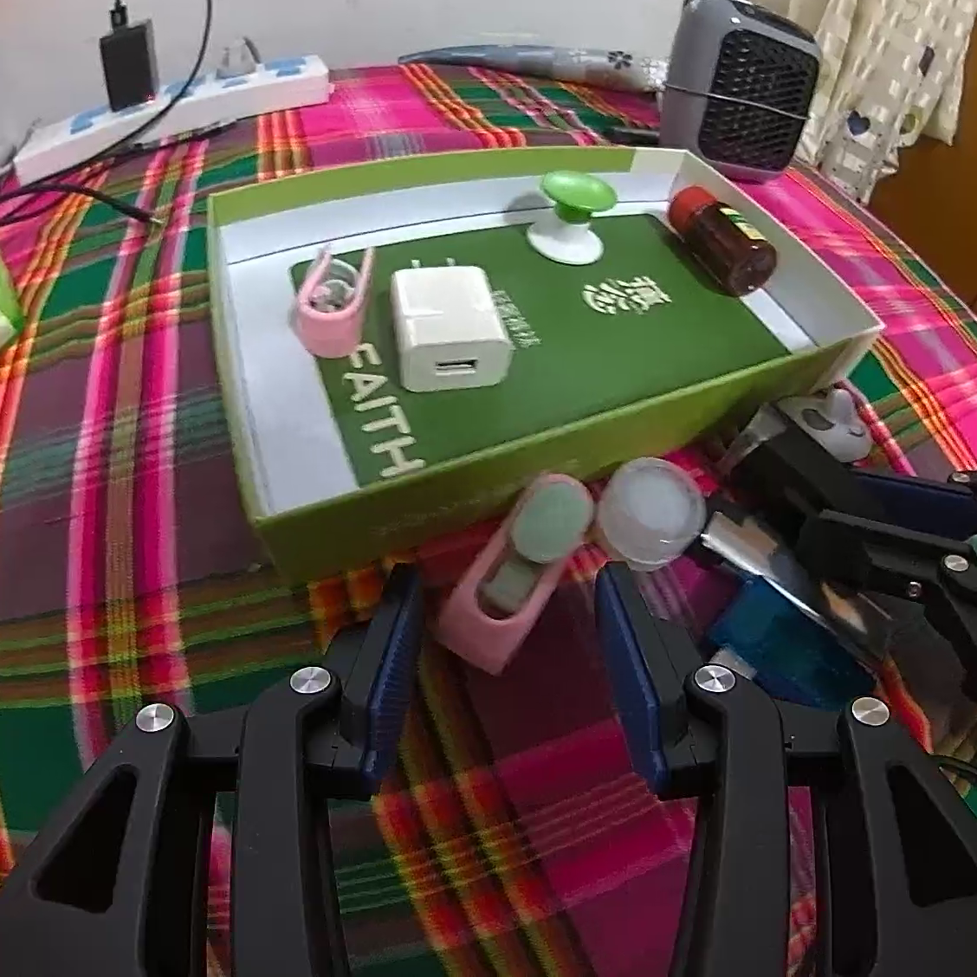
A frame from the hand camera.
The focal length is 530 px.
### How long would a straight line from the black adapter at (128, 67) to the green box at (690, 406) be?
Estimated: 421 millimetres.

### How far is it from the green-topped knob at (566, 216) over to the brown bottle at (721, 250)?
Somewhere around 72 millimetres.

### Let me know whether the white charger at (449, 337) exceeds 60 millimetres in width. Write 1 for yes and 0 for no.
0

